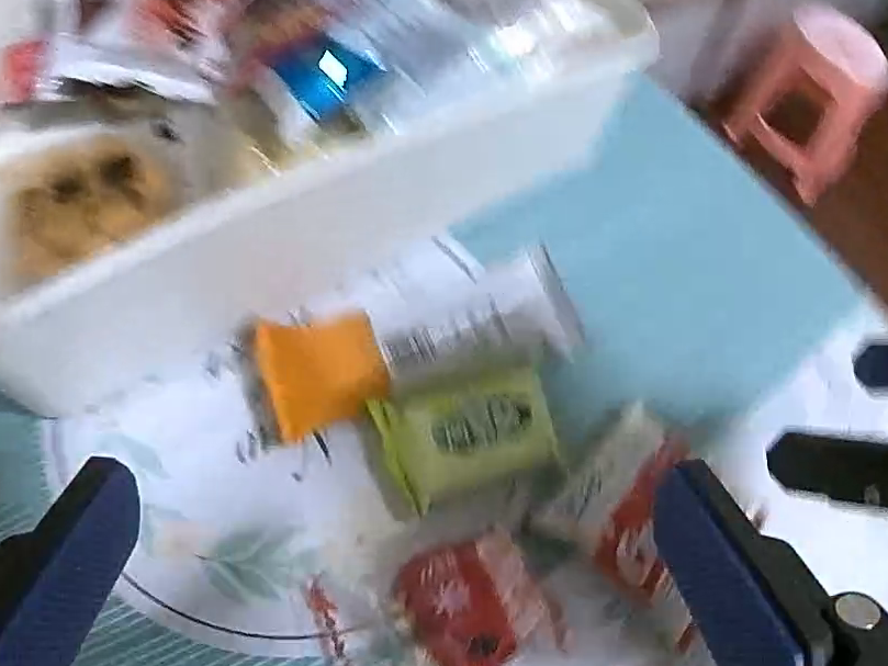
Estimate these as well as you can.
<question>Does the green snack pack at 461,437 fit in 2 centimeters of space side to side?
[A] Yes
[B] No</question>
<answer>B</answer>
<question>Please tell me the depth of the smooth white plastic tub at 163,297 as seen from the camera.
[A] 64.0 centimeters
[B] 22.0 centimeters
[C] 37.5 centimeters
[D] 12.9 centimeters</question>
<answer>B</answer>
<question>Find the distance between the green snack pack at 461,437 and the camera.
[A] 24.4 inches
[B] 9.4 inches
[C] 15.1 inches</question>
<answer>B</answer>
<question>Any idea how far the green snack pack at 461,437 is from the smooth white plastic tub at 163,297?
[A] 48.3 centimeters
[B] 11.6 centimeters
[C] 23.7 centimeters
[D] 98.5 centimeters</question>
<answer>B</answer>
